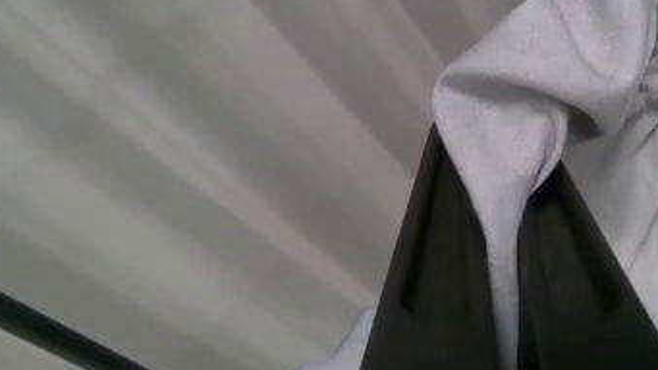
### How far is point column 263, row 97 from me, looking through this camera (metres)? Answer in a sentence.
It's roughly 1.17 meters from the lens.

### Which is farther from the spot the photo was taken from, point column 350, row 230 or point column 232, row 85? Tell me briefly.
Point column 350, row 230, I'd say.

### Is the gap between the camera and point column 203, row 347 smaller than 3 meters?
Yes.

### Point column 166, row 299 — depth (metres)? Tell me briefly.
Maybe 1.27 meters.

### Point column 284, row 52 closer than 2 meters to the lens?
Yes.

### Estimate depth: point column 323, row 126. Give it in metres. Tell me briefly.
Somewhere near 1.24 meters.

